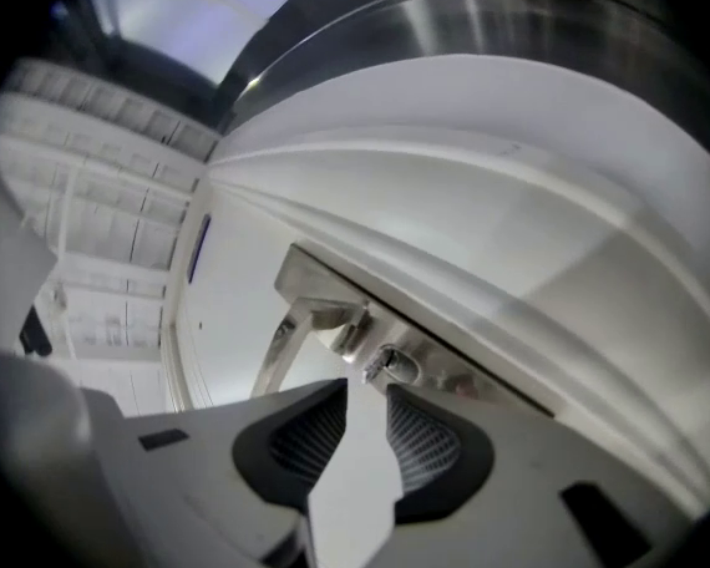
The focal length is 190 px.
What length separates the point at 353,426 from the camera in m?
0.167

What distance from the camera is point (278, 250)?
0.916 feet

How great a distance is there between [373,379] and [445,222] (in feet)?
0.452

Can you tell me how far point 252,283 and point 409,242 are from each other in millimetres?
292

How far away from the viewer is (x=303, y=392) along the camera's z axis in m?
0.090

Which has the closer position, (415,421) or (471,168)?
(415,421)

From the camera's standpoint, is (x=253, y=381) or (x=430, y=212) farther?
(x=253, y=381)

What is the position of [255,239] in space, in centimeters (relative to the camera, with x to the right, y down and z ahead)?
(-18.8, -8.4, 33.1)

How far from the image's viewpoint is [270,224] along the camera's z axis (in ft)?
1.001

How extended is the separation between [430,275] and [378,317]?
0.061 m

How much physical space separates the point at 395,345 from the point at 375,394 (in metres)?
0.057

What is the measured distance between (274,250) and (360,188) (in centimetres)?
19.3

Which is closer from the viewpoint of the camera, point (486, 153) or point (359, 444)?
point (486, 153)

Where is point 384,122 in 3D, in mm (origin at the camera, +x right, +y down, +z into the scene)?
(26, -154, 145)

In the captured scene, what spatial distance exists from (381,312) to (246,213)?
0.402 metres

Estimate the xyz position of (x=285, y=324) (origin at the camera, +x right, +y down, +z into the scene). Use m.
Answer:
(-0.055, 0.032, 0.144)

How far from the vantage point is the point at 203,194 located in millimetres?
754

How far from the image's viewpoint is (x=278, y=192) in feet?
0.774

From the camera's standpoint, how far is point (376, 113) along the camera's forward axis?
16.0cm

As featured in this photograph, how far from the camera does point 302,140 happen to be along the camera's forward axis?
0.198 meters

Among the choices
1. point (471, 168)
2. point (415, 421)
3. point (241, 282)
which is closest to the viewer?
point (415, 421)

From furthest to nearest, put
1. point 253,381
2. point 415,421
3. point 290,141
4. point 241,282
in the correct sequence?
point 241,282, point 253,381, point 290,141, point 415,421

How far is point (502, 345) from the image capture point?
0.090 metres
